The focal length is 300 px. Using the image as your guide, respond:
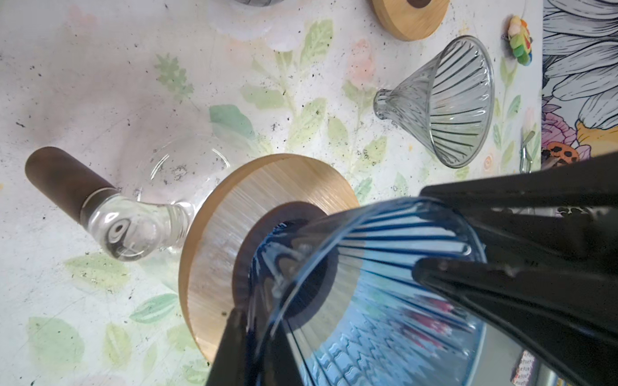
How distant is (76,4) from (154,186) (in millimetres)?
123

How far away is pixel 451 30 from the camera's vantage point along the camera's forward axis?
40.9cm

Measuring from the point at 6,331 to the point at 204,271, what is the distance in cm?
16.8

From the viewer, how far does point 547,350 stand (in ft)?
0.380

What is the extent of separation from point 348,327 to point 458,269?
0.202 feet

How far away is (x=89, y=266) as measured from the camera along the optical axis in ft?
0.637

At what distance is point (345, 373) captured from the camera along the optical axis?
0.466 feet

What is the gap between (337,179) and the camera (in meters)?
0.154

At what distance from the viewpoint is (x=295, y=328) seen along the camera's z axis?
0.458 feet

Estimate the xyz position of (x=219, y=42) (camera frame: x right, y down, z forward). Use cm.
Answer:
(-7.1, -11.1, 21.8)

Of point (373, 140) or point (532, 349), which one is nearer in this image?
point (532, 349)

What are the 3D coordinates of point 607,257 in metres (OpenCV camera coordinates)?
(0.102, 0.019, 0.130)

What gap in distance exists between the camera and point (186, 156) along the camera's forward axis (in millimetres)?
221

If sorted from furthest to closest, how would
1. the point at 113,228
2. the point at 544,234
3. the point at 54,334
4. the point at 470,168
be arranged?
1. the point at 470,168
2. the point at 54,334
3. the point at 544,234
4. the point at 113,228

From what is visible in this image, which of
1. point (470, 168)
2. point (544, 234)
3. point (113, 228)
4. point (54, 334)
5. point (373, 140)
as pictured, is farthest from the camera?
point (470, 168)

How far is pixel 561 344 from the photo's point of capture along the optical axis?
0.383 ft

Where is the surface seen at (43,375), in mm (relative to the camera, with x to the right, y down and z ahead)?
(-180, 117, 191)

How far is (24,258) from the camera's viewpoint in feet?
0.552

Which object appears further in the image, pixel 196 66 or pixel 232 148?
pixel 232 148

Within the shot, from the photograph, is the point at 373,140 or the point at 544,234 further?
the point at 373,140

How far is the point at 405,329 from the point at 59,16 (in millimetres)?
246

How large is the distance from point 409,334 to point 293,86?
0.202 meters

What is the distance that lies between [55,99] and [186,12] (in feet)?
0.347
